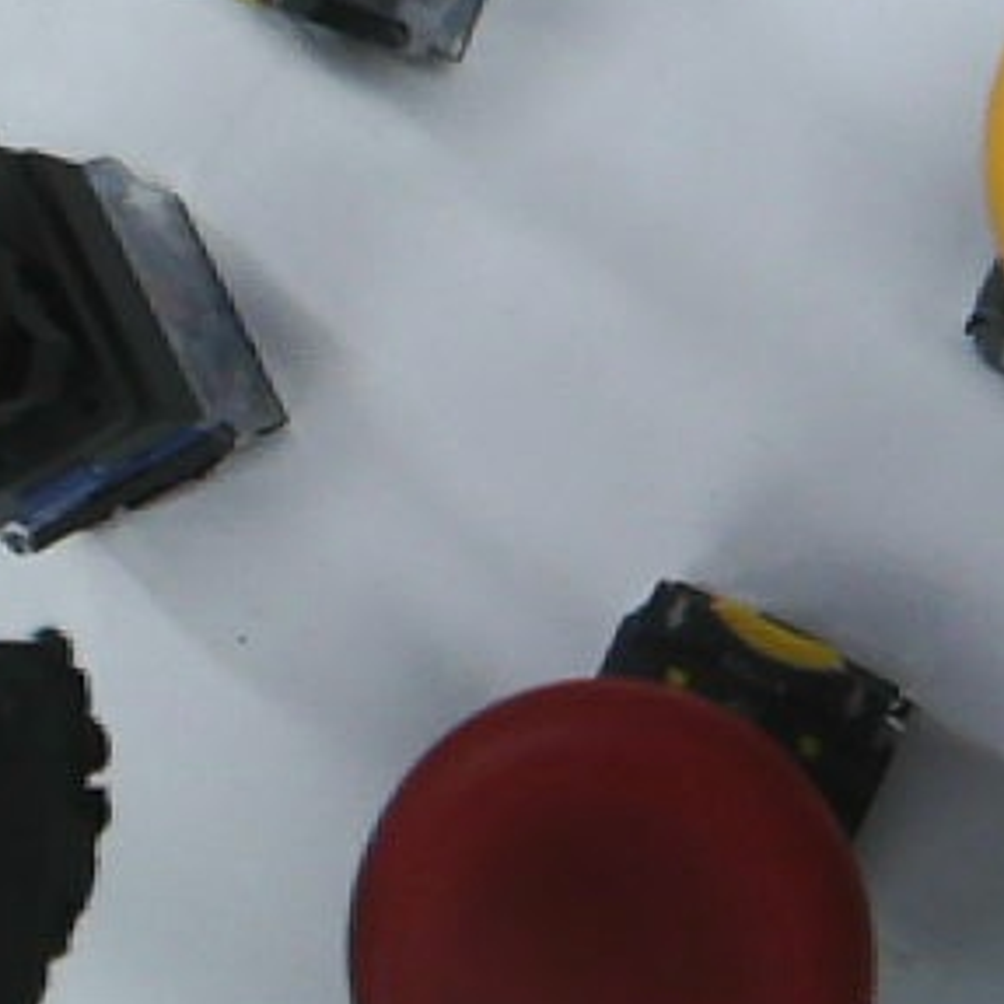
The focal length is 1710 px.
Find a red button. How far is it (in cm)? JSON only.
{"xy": [606, 949], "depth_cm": 12.2}
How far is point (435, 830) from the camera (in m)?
0.124
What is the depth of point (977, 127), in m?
0.195
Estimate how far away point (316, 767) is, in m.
0.202
